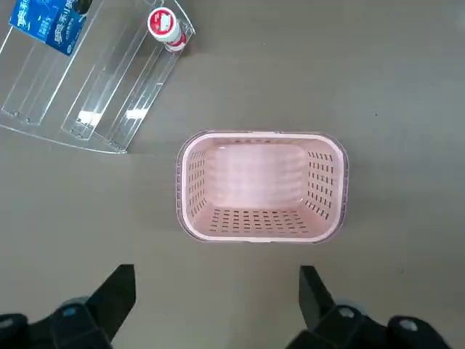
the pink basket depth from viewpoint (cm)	66.6
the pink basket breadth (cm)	19.7
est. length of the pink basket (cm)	29.9
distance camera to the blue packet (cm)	38.3
